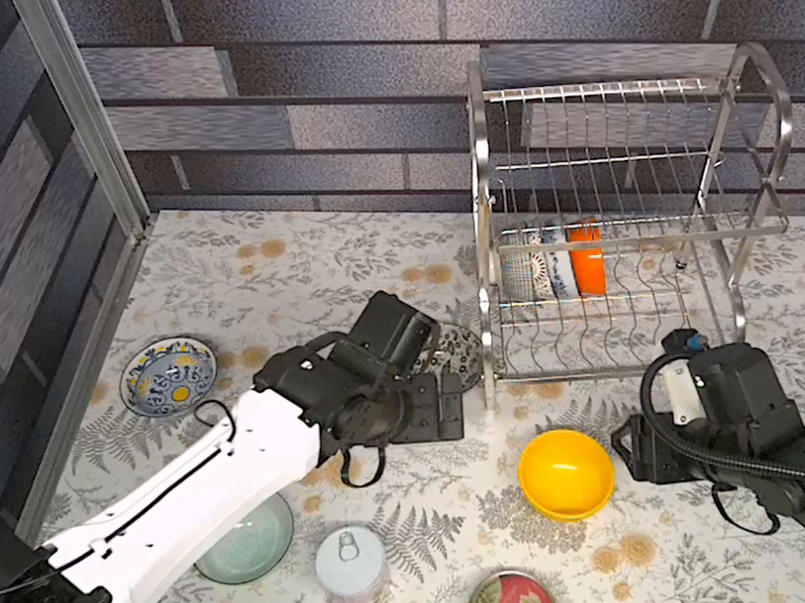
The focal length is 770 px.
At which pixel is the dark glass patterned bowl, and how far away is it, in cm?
(519, 267), 100.6 cm
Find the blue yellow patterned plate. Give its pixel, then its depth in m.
(169, 379), 1.028 m
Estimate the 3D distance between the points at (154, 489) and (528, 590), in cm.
47.6
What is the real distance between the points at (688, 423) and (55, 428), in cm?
84.1
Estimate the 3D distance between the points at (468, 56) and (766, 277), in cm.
55.6
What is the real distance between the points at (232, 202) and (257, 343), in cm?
28.7
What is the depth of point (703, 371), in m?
0.650
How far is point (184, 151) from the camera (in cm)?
118.5
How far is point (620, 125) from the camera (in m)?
1.148
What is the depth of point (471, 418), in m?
1.005
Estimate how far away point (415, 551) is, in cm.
89.4
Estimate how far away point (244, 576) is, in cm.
82.7
